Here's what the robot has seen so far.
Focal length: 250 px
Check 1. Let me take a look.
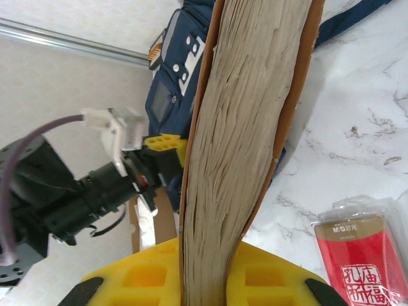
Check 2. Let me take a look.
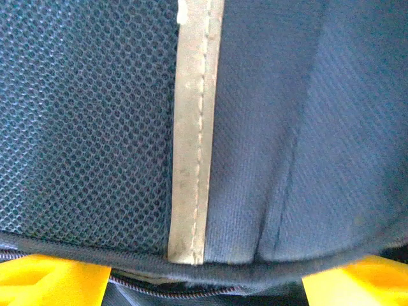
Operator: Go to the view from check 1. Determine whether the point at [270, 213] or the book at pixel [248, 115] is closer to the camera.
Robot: The book at pixel [248, 115].
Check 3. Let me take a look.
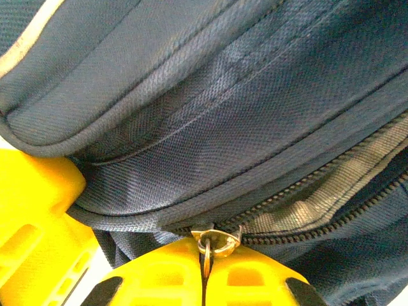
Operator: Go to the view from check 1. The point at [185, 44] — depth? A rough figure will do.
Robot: 19 inches.
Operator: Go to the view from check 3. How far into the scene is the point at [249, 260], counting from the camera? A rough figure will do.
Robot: 3 inches.
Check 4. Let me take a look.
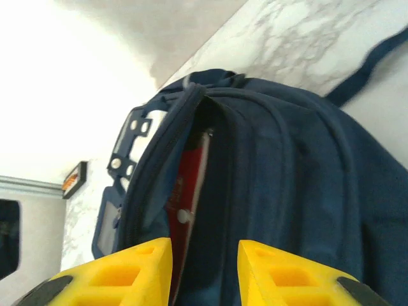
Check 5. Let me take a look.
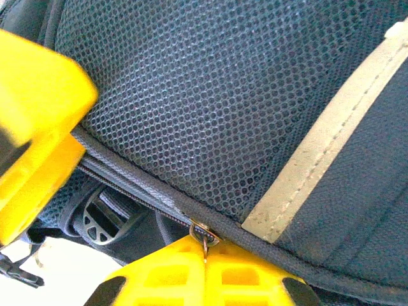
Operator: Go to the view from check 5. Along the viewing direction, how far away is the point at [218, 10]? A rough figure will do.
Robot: 3 inches.
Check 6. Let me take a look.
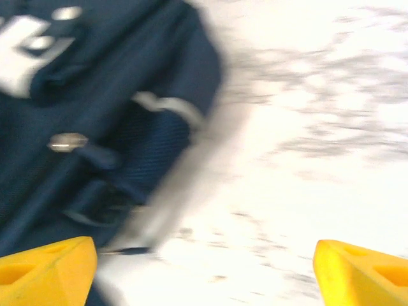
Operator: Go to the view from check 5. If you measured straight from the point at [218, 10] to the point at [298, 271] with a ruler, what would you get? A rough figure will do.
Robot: 3 inches.
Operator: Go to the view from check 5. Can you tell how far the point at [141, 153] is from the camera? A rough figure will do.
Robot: 3 inches.
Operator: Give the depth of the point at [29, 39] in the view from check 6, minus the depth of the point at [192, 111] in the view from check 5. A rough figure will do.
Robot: 4 inches.
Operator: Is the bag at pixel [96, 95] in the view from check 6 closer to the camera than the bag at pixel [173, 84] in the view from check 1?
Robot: Yes.
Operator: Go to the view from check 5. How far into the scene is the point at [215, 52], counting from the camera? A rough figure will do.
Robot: 3 inches.
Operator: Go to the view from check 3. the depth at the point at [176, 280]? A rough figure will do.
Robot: 3 inches.
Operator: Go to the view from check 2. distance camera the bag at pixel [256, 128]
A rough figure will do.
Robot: 3 inches.
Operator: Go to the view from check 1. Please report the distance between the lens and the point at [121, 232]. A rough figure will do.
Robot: 32 inches.
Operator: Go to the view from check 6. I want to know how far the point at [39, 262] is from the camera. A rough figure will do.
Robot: 3 inches.
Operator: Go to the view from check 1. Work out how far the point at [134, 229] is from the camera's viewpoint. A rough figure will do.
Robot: 33 inches.
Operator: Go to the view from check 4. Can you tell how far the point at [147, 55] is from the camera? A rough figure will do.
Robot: 19 inches.
